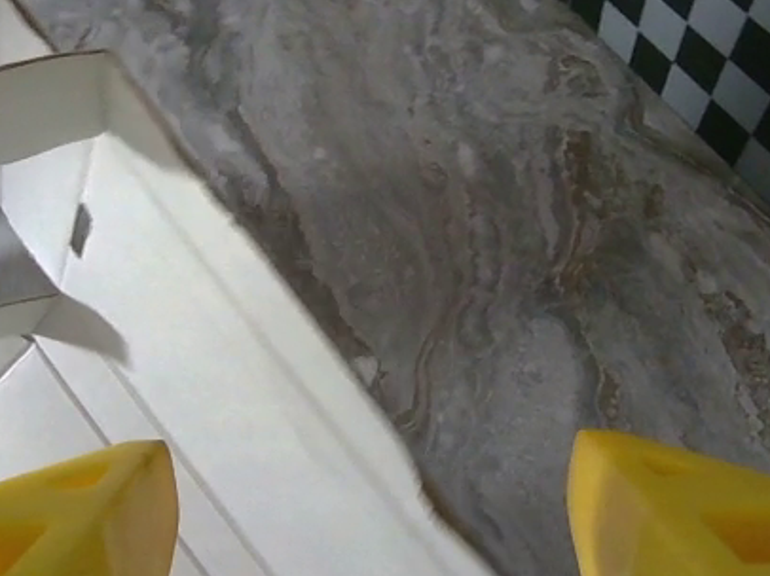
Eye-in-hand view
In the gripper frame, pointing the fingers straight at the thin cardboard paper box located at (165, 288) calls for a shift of 5.1 cm left and 3.2 cm down.
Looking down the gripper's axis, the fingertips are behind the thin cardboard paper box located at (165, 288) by 9.1 cm.
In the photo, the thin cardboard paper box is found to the left of the gripper.
